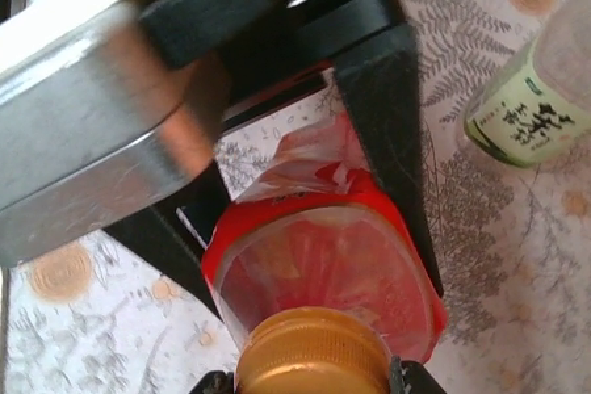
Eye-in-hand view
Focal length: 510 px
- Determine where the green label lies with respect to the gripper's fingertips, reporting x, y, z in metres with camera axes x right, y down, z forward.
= (0.125, -0.089, 0.195)
